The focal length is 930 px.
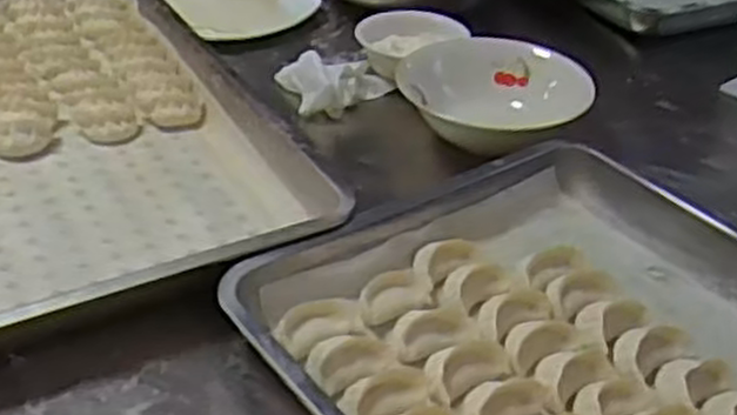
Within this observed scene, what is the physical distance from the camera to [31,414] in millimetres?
551

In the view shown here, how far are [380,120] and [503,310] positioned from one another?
306mm

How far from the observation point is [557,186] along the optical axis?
0.741 meters

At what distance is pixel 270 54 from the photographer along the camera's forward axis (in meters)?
0.947

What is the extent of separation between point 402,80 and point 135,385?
36.9 cm

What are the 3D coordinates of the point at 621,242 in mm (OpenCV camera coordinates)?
(192, 27, 698)

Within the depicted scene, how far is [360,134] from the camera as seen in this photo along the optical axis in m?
0.870

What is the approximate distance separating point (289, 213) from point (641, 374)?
0.279 metres

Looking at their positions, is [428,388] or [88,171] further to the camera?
[88,171]

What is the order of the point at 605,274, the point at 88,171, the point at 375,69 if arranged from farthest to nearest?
the point at 375,69 → the point at 88,171 → the point at 605,274

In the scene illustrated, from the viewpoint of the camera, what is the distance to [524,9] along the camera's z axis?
3.446 ft

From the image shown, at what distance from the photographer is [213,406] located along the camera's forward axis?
56.5cm

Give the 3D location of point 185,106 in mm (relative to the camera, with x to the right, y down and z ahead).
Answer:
(-160, -88, 812)

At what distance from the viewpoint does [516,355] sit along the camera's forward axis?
0.594 meters

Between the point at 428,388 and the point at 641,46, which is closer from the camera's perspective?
the point at 428,388

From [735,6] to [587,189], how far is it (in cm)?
34.8

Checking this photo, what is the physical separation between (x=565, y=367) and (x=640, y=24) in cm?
53.2

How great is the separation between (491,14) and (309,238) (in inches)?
20.84

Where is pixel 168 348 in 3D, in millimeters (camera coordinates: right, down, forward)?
(-127, 90, 597)

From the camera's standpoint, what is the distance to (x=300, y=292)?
0.620m

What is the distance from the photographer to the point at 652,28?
0.978 meters

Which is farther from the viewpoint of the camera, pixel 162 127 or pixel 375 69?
pixel 375 69

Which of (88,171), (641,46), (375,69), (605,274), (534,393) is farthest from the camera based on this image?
(641,46)
